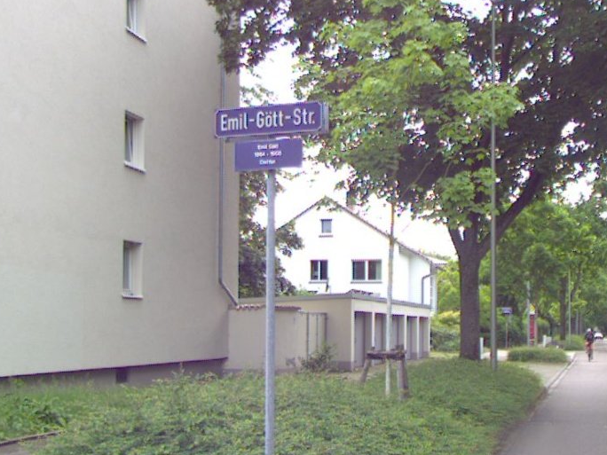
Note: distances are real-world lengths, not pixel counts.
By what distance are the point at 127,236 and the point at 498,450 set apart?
10523 mm

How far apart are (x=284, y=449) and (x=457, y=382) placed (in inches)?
328

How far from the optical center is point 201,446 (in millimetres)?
6492

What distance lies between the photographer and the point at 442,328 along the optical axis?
5428 cm

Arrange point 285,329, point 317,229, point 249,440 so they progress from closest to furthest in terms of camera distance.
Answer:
point 249,440
point 285,329
point 317,229

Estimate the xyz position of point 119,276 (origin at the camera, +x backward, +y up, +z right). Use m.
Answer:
(-19.04, -1.04, -4.02)

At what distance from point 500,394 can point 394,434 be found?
7.66m

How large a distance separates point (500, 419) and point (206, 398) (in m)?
7.82

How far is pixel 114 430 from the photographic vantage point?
22.4 ft

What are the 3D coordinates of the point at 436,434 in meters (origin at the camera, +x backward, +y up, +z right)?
(-8.28, -1.92, 1.28)

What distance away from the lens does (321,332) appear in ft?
95.7

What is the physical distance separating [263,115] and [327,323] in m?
23.6

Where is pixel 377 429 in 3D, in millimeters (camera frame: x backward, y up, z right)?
(-7744, -1755, 666)

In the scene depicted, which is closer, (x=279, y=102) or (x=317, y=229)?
(x=279, y=102)

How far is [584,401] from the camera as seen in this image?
58.3ft

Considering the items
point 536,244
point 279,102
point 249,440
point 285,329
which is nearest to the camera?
point 279,102

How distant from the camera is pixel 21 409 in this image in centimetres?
1130

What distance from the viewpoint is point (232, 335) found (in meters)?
24.2

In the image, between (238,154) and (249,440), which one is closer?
(238,154)

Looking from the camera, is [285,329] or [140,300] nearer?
[140,300]

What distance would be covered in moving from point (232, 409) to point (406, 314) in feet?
109

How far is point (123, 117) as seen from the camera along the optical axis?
19748 mm

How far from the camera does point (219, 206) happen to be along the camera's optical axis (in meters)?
24.1
